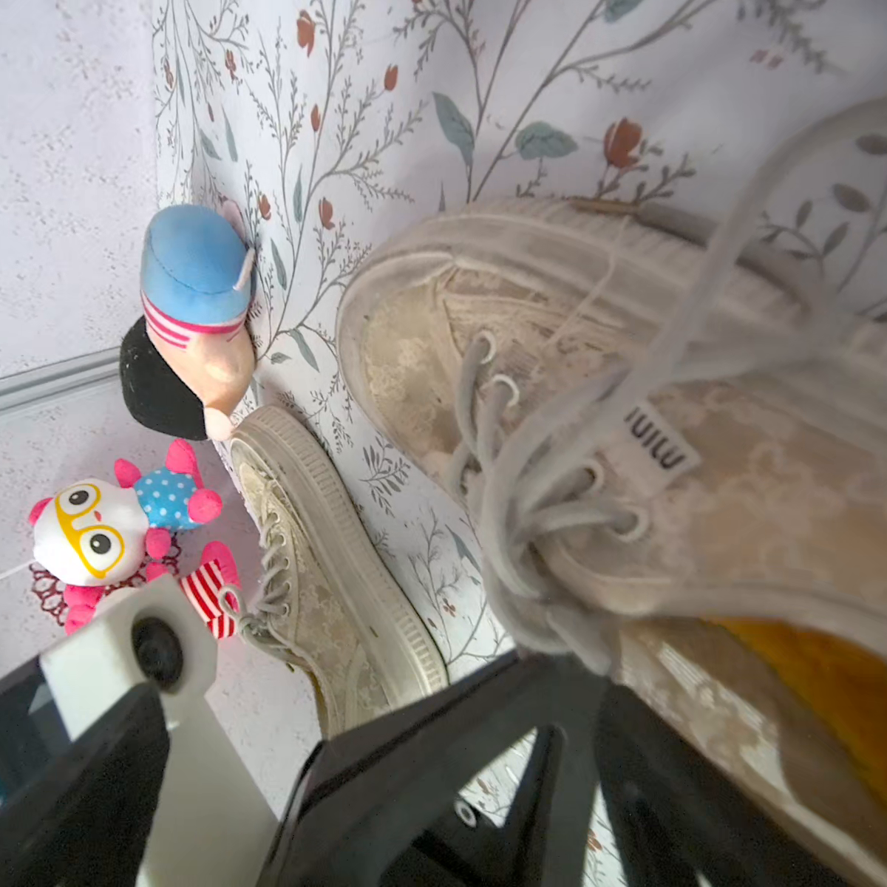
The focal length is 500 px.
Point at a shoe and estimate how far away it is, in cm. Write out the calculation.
Location: (330, 617)
Edge pixels: (249, 606), (368, 538)
Apparent size = √((368 − 249)² + (606 − 538)²) = 137 px
True size ≈ 9.5 cm
Depth = focal length × true size / apparent size = 500 × 9.5 / 137 = 34.7 cm
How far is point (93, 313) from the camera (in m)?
0.639
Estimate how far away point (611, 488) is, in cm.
9.9
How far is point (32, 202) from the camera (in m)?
0.477
